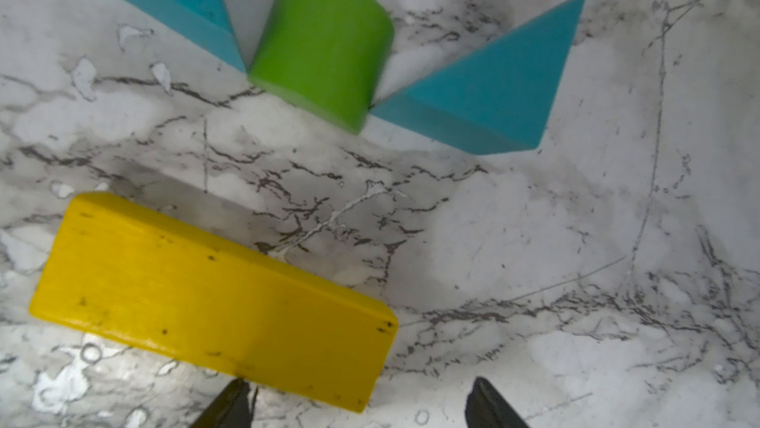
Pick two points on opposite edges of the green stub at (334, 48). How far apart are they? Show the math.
True size: about 3.2 cm
Edges: (266, 24), (382, 66)
Apparent size = sqrt((382 - 266)^2 + (66 - 24)^2) = 123 px
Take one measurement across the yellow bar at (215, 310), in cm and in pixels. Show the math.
True size: about 8.7 cm
Edges: (53, 247), (378, 373)
Apparent size = sqrt((378 - 53)^2 + (373 - 247)^2) = 349 px
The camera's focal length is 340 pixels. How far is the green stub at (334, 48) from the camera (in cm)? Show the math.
Depth = focal length * true size / apparent size = 340 * 3.2 / 123 = 8.8 cm
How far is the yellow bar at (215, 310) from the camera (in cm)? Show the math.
Depth = focal length * true size / apparent size = 340 * 8.7 / 349 = 8.5 cm
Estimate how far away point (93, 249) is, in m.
0.079
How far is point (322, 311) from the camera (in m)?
0.092
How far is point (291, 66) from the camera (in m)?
0.085
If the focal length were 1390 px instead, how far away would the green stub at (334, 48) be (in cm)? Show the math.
Depth = focal length * true size / apparent size = 1390 * 3.2 / 123 = 36.2 cm
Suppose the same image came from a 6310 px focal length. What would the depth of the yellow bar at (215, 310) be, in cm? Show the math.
Depth = focal length * true size / apparent size = 6310 * 8.7 / 349 = 157.3 cm
